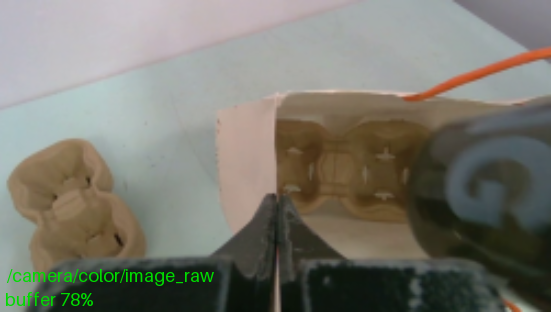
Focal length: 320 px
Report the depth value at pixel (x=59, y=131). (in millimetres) 544 millimeters.
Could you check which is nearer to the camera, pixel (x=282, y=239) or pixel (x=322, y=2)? Pixel (x=282, y=239).
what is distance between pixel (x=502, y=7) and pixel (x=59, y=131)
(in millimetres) 933 millimeters.
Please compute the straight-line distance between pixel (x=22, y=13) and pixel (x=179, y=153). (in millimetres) 317 millimeters.
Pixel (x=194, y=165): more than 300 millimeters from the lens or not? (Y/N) Y.
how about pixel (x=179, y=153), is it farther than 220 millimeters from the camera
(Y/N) Y.
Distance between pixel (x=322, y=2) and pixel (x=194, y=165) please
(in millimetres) 477 millimeters.
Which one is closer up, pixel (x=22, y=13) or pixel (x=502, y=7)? Pixel (x=22, y=13).
